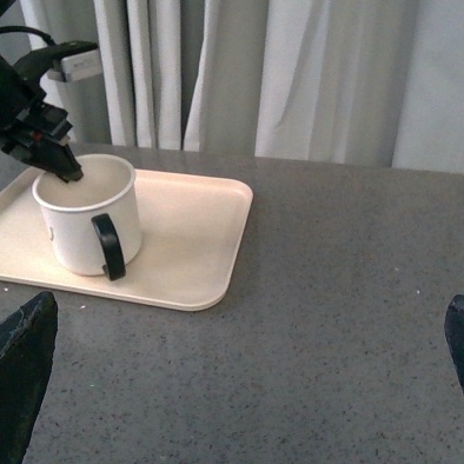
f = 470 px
> On which side of the mug, right or left as the camera sees it, should a brace go so it doesn't tip when the gripper pulls it sideways?
right
> With pixel x increasing to the right, is the image centre's x minus the mug's x-coordinate negative or positive?
positive
